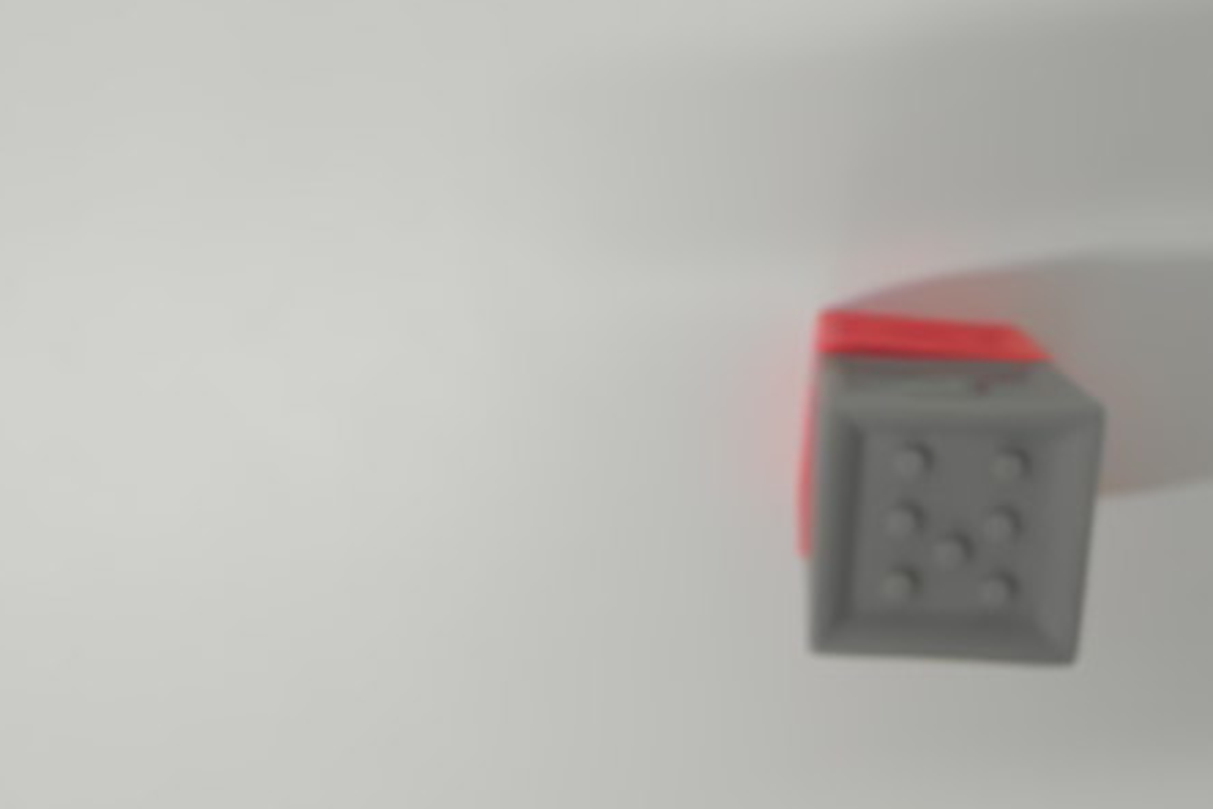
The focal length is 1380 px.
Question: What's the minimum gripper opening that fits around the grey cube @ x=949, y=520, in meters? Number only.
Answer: 0.056

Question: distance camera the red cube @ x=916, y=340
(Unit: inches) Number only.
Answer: 13.4

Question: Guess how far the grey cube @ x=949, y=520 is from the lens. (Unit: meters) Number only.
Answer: 0.277

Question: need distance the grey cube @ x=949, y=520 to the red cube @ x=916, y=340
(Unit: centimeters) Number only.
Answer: 7.7

